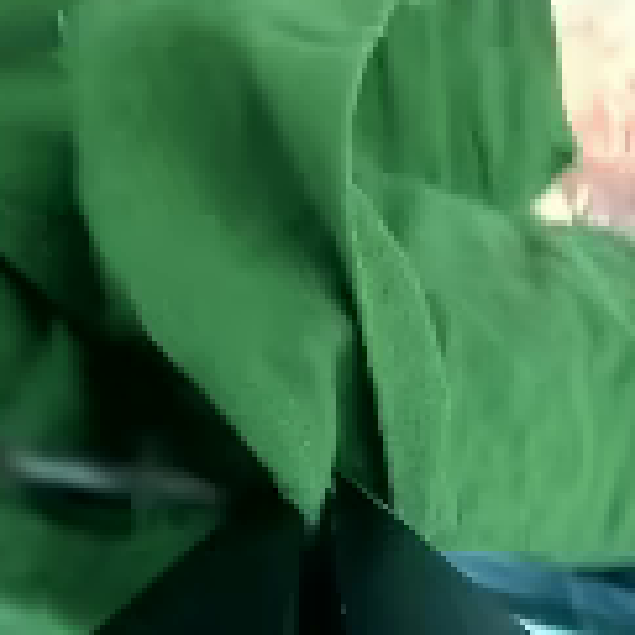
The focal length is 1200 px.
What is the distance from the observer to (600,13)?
43.5 cm

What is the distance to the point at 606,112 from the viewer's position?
0.442 metres

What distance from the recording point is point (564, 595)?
485 millimetres

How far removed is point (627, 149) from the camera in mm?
445
